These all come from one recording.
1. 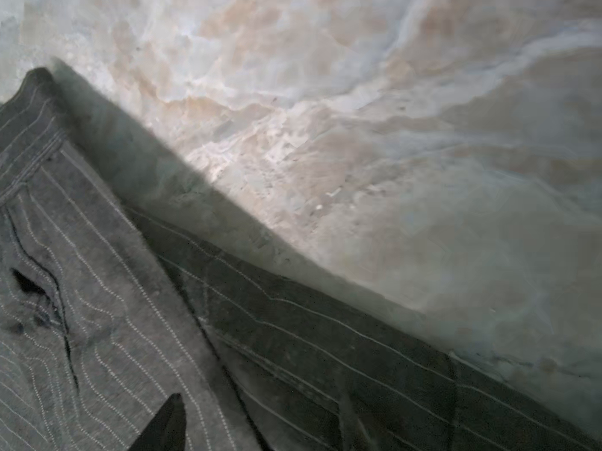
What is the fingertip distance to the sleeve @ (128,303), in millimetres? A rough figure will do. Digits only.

64

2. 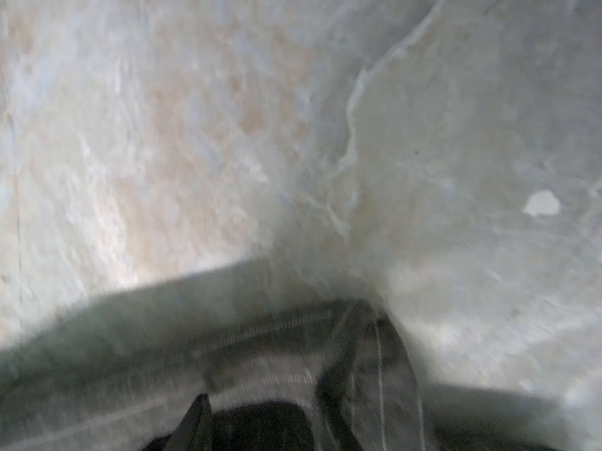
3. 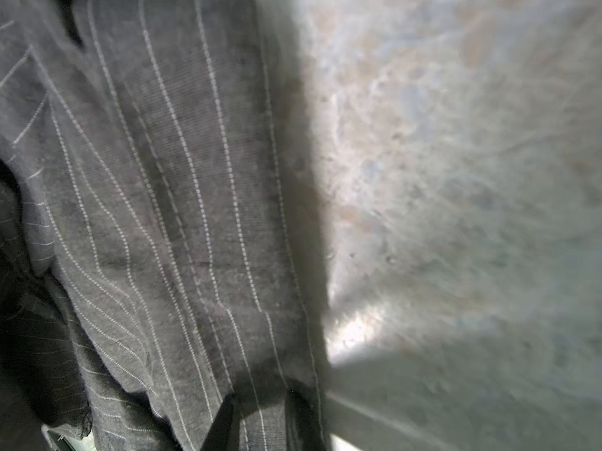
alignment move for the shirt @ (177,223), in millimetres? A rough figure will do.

22 left; 56 up

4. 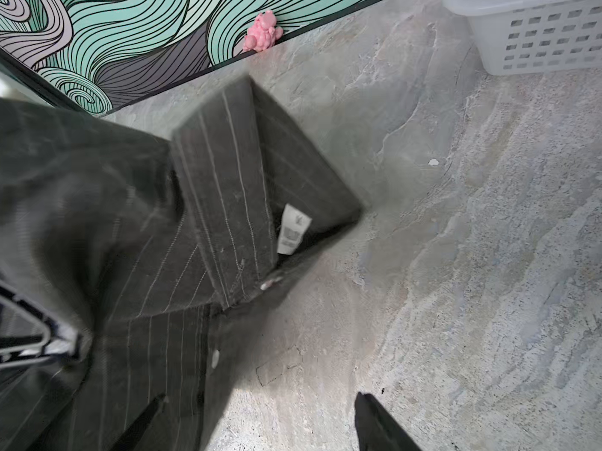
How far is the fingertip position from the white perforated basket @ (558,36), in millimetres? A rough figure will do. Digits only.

325

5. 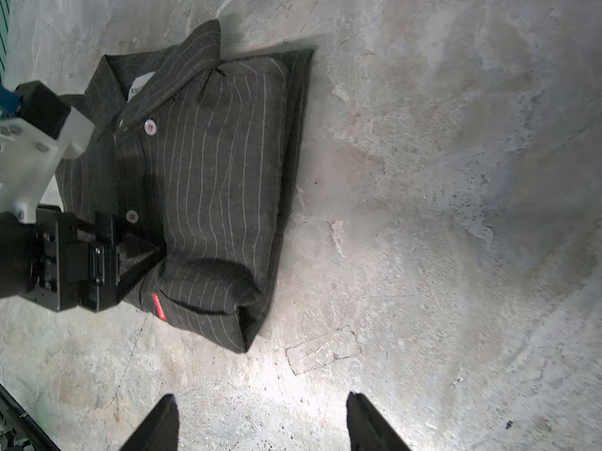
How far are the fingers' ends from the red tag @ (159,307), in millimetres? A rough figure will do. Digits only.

191

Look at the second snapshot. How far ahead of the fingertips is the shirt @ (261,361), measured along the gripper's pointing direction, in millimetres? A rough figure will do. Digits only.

9

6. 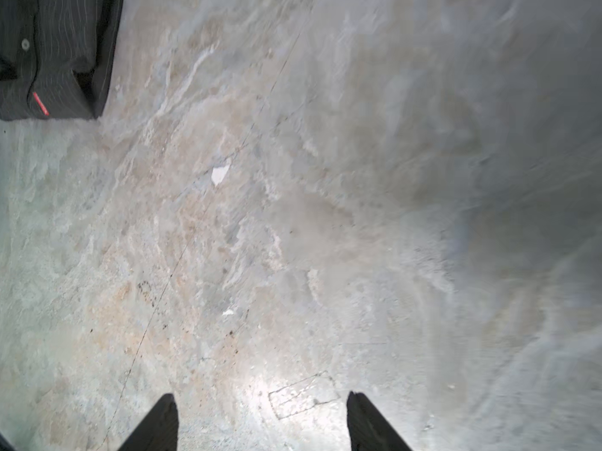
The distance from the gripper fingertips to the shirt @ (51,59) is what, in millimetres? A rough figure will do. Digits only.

432

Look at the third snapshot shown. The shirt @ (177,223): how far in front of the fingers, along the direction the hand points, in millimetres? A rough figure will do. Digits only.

14

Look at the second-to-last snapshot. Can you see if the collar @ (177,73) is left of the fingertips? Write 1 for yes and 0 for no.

1

